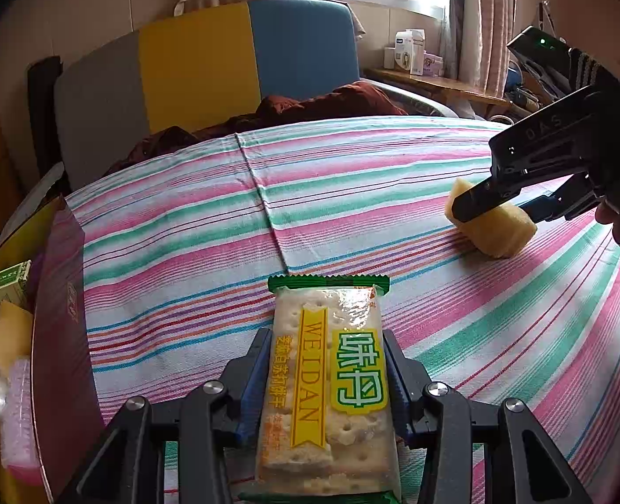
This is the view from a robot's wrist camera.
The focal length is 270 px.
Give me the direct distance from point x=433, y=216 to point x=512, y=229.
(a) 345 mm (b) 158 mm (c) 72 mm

(c) 72 mm

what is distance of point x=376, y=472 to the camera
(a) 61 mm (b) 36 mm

(a) 61 mm

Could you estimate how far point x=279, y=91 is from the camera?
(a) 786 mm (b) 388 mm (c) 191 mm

(a) 786 mm

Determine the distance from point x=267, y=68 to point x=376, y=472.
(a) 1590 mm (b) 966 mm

(b) 966 mm

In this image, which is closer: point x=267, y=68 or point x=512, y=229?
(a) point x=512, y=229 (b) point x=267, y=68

(a) point x=512, y=229

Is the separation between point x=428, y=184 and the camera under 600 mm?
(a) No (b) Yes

(b) Yes

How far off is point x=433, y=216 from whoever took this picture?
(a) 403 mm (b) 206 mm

(b) 206 mm

